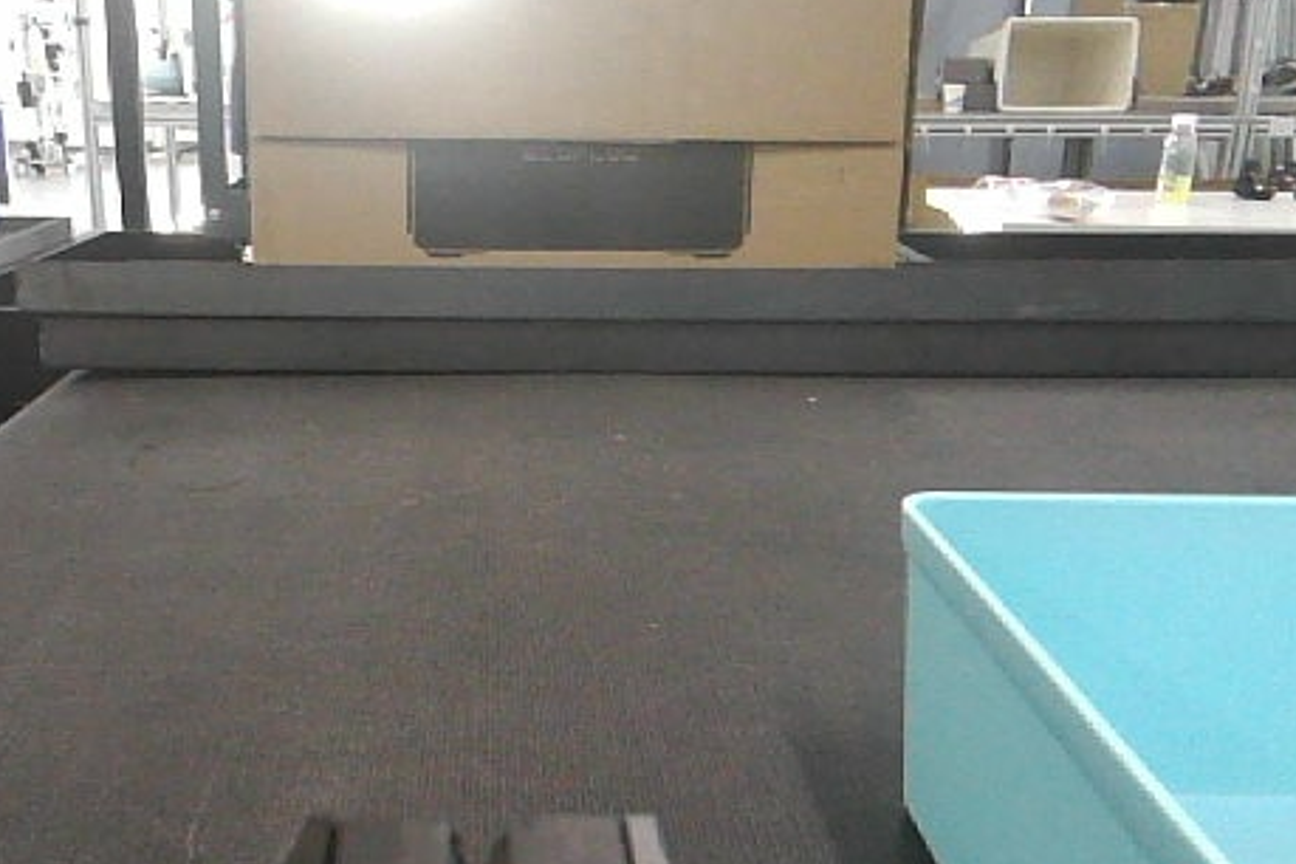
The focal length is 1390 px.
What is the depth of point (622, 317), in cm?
97.5
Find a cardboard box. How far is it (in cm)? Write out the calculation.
Location: (605, 72)
Edges: (249, 105), (907, 105)
Span in pixels = 907 - 249 = 658 px
True span ~ 45.8 cm
Distance from the camera = focal length * true span / span in pixels = 1390 * 45.8 / 658 = 96.8 cm
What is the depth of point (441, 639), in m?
0.58
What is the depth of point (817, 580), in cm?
63.5
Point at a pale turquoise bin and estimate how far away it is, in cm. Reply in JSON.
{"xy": [1144, 687], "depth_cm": 44.5}
